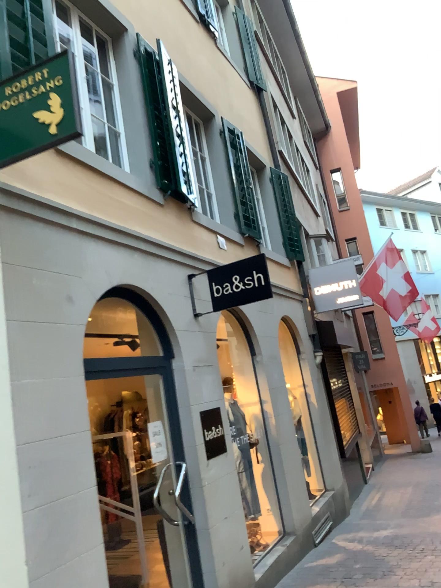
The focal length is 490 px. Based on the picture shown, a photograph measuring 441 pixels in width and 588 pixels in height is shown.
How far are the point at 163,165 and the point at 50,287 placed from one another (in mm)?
2128

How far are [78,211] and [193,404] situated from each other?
1898 mm

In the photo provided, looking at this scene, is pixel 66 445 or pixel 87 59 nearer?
pixel 66 445

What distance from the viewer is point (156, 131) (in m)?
4.73

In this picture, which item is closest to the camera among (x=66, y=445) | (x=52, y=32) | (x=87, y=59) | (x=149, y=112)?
(x=66, y=445)

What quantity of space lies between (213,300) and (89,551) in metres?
2.33

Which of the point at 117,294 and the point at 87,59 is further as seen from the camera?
the point at 87,59

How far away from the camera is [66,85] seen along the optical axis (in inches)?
94.5

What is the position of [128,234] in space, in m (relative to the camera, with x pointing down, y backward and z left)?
(-0.42, -3.83, 0.71)

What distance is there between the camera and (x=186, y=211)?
487 cm

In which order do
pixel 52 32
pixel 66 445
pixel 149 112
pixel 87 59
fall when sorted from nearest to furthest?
pixel 66 445 < pixel 52 32 < pixel 87 59 < pixel 149 112

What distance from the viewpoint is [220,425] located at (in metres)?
4.44

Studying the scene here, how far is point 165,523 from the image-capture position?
4.20 meters

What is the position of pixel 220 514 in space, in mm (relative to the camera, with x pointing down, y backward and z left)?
(1865, -4043, -9)

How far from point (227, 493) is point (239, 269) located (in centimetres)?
197

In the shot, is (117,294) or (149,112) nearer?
(117,294)

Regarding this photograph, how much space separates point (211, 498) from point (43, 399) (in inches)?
78.9

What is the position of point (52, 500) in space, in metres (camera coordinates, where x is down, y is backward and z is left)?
(1.11, -2.57, 0.87)

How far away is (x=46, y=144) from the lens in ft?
7.95

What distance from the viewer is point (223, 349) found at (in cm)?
493

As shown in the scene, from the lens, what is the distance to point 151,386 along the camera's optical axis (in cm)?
430

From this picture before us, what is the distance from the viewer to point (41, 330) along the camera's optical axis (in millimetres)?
2781

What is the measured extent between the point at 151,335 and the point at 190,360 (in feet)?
1.33
